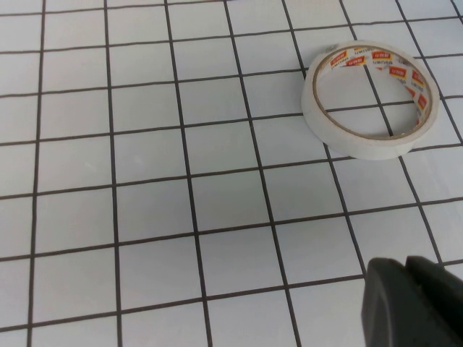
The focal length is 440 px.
How broad is the tape roll, in inches? Round it. 4
I'd like the distance from the camera to the tape roll. In inches, please. Round it. 14
